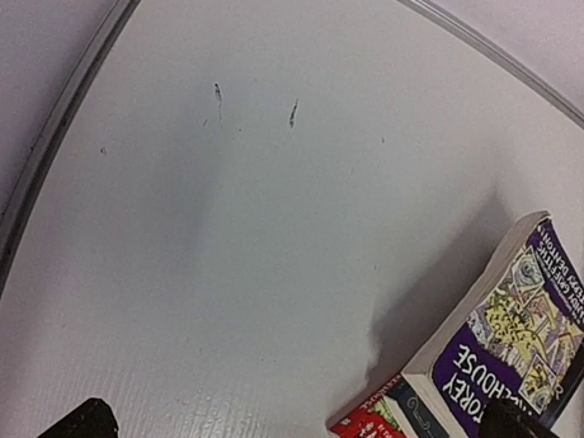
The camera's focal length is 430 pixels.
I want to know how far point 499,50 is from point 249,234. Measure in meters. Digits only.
0.401
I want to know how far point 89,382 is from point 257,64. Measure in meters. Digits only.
0.268
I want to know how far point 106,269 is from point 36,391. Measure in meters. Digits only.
0.096
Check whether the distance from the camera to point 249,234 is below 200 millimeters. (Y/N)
N.
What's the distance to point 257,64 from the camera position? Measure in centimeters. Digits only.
33.5
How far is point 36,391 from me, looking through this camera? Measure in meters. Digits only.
0.231
